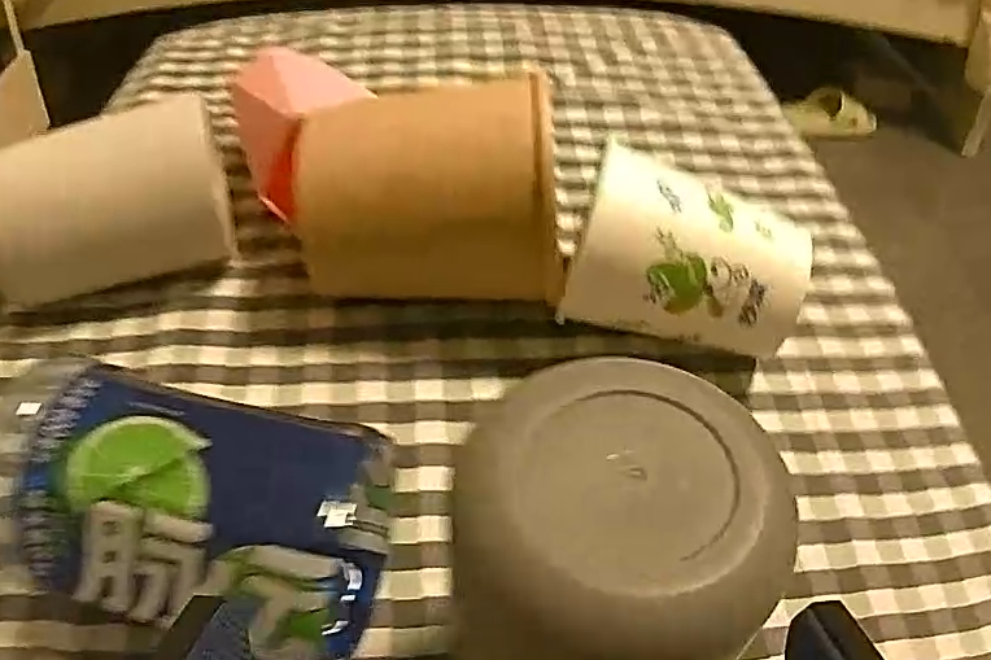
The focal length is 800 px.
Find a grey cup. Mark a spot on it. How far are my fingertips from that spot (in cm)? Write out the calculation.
Where the fingertips would meet: pixel (514, 604), depth ≈ 13.1 cm
Grey cup: pixel (611, 560), depth ≈ 13.2 cm
Ahead = object depth − fingertip depth = 13.2 − 13.1 = 0.1 cm
Right of the fingertips ≈ 1.6 cm
Down from the fingertips ≈ -0.7 cm
Straight-line distance = √(ahead² + right² + down²) = √(0.1² + 1.6² + (-0.7)²) = 1.7 cm
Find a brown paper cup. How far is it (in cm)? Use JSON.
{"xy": [429, 204], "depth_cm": 25.7}
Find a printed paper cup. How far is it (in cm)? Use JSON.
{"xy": [689, 262], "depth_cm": 26.1}
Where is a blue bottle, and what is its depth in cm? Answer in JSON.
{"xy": [196, 508], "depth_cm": 17.5}
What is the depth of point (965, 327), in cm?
109.0
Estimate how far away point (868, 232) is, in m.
1.227
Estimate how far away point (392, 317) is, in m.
0.307
